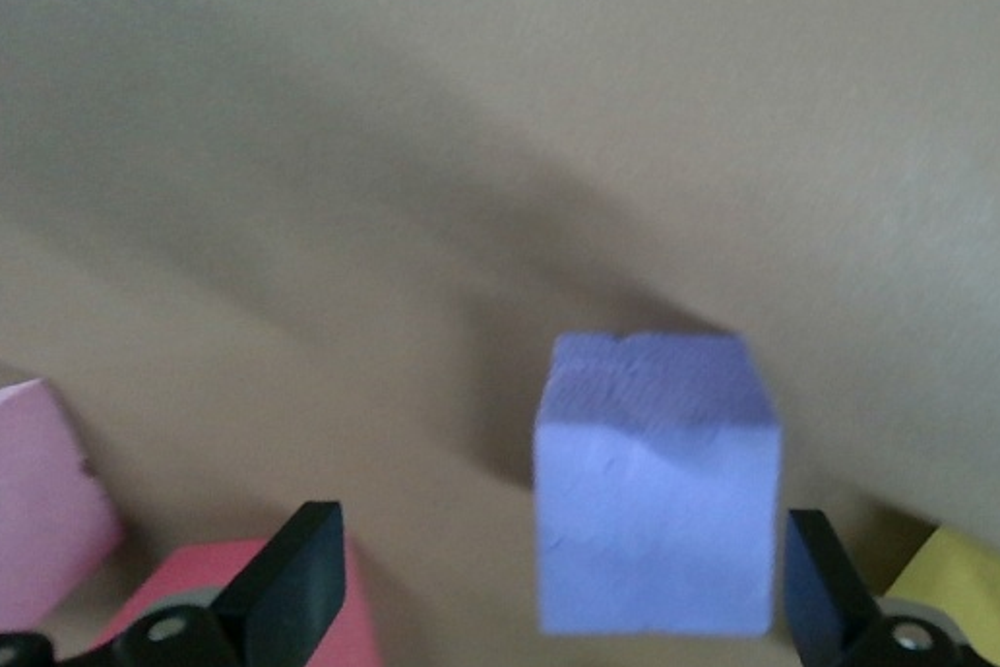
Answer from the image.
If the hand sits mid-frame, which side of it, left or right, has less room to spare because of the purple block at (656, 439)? right
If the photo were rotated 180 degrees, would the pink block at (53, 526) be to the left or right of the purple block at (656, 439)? right
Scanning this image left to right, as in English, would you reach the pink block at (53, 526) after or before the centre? before
